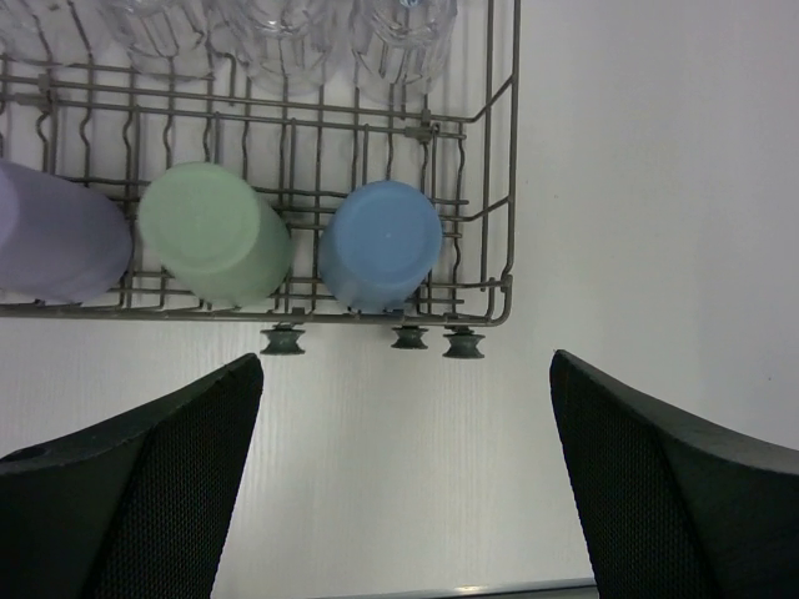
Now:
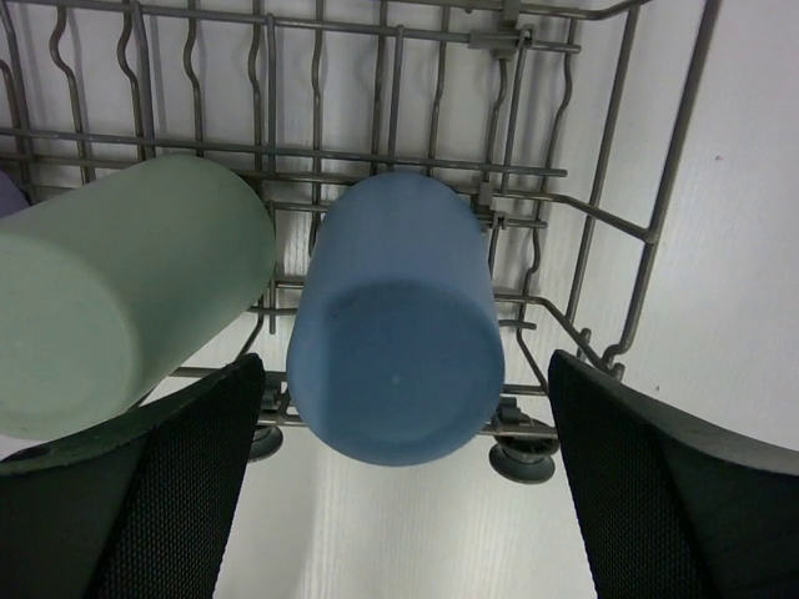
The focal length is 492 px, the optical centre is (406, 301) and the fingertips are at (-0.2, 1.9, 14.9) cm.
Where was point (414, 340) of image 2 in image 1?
[396, 214]
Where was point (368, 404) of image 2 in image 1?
[376, 248]
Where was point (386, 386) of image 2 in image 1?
[384, 238]
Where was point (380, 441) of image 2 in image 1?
[383, 269]
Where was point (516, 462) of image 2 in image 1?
[459, 344]
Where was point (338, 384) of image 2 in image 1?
[360, 237]
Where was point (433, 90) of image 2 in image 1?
[386, 160]
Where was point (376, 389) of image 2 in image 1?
[379, 240]
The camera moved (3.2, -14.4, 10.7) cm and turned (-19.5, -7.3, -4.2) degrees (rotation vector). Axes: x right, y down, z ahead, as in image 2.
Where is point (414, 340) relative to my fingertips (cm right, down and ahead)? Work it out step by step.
Same point in image 1: (396, 214)
Lens distortion: small
Corrected for the turn = (396, 214) rotated by (19.5, 7.3, 4.2) degrees = (476, 23)
Shift in y = 23 - 340 = -317 px
Pixels from centre = 23 - 301 = -278 px
Depth = (focal length * move down - pixels from centre * move ahead) / shift = (492 * (-14.4) - (-278) * 10.7) / (-317) = (-7084.8 - (-2974.6)) / (-317) = -4110.2 / (-317) = 13.0 cm
Right of the camera = (x - centre x) * depth / focal length = (414 - 406) * 13.0 / 492 = 0.2 cm
Down from the camera = (y - centre y) * depth / focal length = (340 - 301) * 13.0 / 492 = 1.0 cm
Offset = (right, down, depth) - fingertips = (0.2, 1.0, 13.0) - (-0.2, 1.9, 14.9) = (0.4, -0.9, -1.9) cm
Is that point where the fingertips would close? no
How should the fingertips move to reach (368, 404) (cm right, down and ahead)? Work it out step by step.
Same point in image 1: (376, 248)
Lens distortion: small
Corrected for the turn = (376, 248) rotated by (19.5, 7.3, 4.2) degrees = (451, 65)
Shift in y = 65 - 404 = -339 px
Pixels from centre = 65 - 301 = -236 px
Depth = (focal length * move down - pixels from centre * move ahead) / shift = (492 * (-14.4) - (-236) * 10.7) / (-339) = (-7084.8 - (-2525.2)) / (-339) = -4559.6 / (-339) = 13.5 cm
Right of the camera = (x - centre x) * depth / focal length = (368 - 406) * 13.5 / 492 = -1.0 cm
Down from the camera = (y - centre y) * depth / focal length = (404 - 301) * 13.5 / 492 = 2.8 cm
Offset = (right, down, depth) - fingertips = (-1.0, 2.8, 13.5) - (-0.2, 1.9, 14.9) = (-0.8, 0.9, -1.4) cm
Is that point where the fingertips would close? yes
